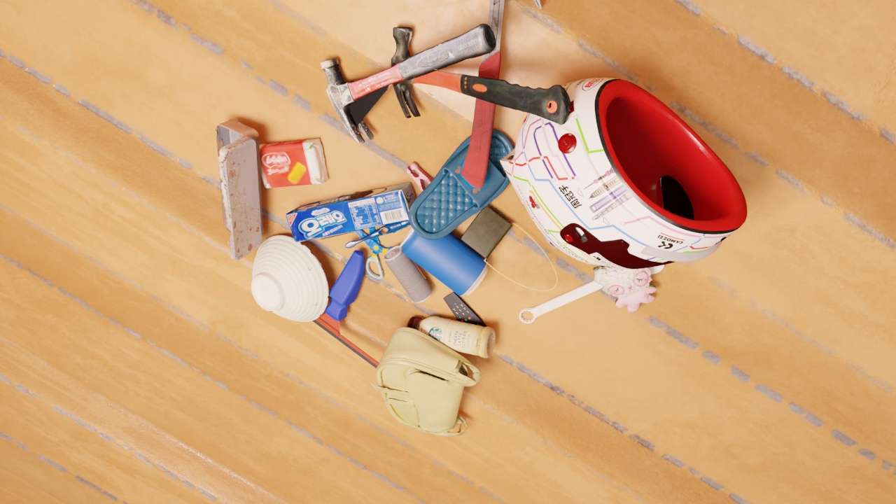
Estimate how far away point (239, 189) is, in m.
1.06
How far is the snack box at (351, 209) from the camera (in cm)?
111.8
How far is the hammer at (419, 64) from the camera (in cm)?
94.5
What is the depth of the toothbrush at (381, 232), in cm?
114.4
